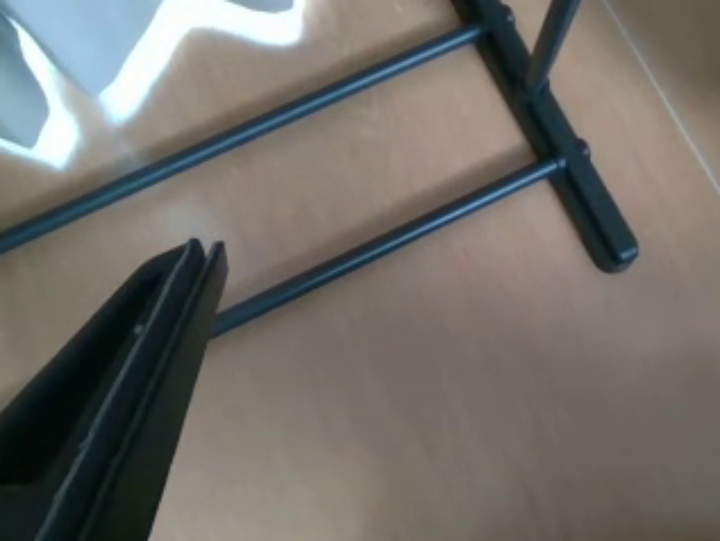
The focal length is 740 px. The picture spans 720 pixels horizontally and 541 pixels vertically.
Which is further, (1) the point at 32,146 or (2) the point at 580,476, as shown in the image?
(1) the point at 32,146

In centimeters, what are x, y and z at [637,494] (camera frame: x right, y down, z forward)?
(26.2, 21.1, 67.2)

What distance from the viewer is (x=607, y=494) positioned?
2.208 feet

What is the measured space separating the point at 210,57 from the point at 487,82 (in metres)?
0.287

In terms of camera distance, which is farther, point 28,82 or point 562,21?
point 28,82

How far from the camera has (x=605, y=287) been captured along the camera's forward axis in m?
0.716

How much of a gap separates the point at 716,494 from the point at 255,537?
0.433 m

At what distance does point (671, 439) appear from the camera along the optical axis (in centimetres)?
68.1

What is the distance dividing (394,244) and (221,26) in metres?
0.297

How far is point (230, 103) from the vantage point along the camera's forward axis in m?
0.776

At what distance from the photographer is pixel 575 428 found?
68.8 cm

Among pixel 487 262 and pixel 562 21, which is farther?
pixel 487 262

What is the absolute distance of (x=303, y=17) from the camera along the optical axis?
796 mm

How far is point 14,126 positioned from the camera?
706 mm

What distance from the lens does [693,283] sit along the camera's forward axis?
713mm

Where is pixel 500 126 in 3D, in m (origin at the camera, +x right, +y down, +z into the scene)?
(0.146, -0.148, 0.757)

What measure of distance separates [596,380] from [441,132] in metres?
0.292

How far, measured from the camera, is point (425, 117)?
763mm

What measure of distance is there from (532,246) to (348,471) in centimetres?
28.1

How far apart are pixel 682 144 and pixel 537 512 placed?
0.402 metres

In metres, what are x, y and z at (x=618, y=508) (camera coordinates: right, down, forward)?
(0.244, 0.223, 0.670)
